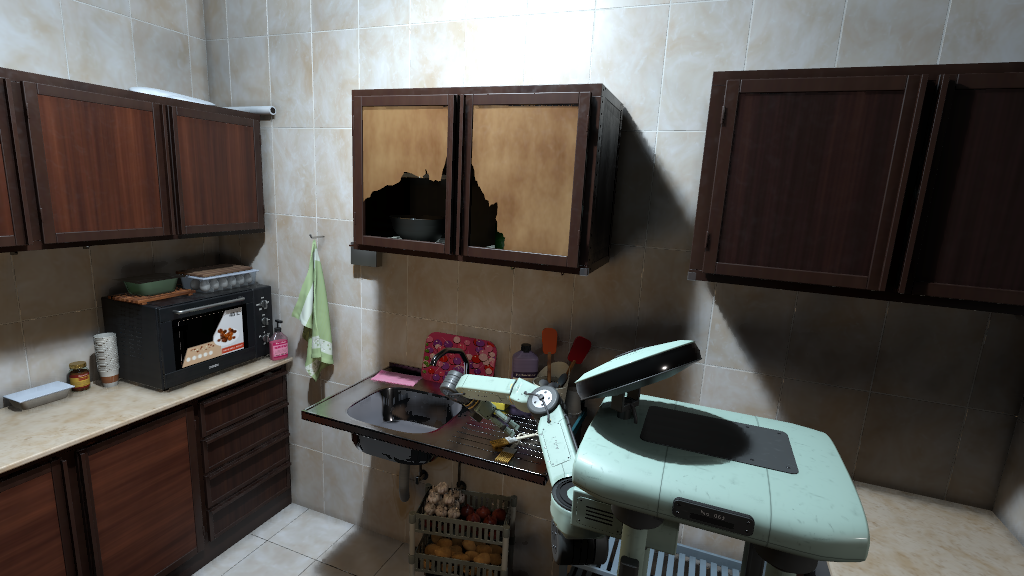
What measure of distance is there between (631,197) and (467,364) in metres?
0.91

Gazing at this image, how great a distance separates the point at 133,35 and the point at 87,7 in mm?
173

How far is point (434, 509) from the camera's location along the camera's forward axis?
6.615ft

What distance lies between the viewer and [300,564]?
2.29 metres

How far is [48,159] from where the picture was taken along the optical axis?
1.60 metres

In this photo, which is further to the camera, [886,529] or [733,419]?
[886,529]

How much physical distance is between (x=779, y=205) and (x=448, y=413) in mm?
1398

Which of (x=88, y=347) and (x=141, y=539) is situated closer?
(x=141, y=539)

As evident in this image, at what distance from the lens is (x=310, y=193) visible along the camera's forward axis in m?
2.32

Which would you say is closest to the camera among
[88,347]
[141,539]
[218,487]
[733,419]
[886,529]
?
[733,419]

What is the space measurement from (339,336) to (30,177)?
1.22m

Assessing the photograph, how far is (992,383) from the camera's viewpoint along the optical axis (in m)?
1.49

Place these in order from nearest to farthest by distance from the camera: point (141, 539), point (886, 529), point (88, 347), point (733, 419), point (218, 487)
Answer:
point (733, 419) → point (886, 529) → point (141, 539) → point (88, 347) → point (218, 487)

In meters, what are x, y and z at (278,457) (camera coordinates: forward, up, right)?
(2.565, -0.870, -1.198)

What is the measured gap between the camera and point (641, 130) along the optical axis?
1738mm

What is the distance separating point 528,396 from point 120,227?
5.284 ft

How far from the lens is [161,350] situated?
200.4 cm

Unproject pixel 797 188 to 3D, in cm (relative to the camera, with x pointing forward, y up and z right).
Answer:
(127.0, 25.3, 72.5)

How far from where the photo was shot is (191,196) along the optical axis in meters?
2.05

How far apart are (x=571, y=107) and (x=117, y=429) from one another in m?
1.97

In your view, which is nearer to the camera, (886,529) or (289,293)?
(886,529)

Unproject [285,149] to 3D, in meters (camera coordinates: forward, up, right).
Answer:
(2.332, 0.646, -1.057)

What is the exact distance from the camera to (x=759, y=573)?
1.06 meters
